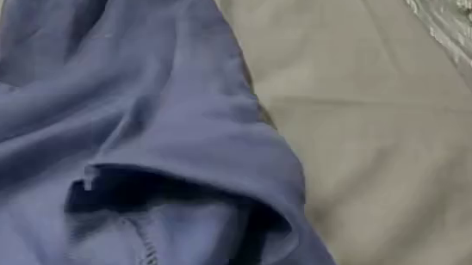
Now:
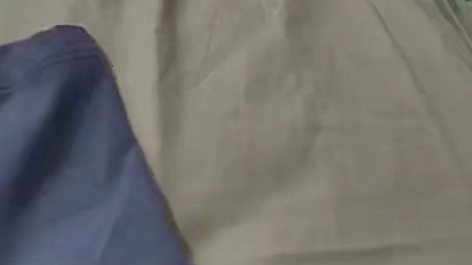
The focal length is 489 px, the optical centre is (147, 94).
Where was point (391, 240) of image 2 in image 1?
[346, 99]
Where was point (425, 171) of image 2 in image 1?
[373, 70]
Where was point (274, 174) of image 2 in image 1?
[281, 61]
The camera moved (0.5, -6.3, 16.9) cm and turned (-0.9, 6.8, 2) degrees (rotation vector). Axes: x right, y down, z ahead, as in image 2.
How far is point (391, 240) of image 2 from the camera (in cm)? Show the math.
In image 1: (346, 99)
Lens distortion: too large to triangulate
Estimated depth ≈ 17.0 cm
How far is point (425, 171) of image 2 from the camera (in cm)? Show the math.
In image 1: (373, 70)
Lens distortion: too large to triangulate
Estimated depth ≈ 19.2 cm
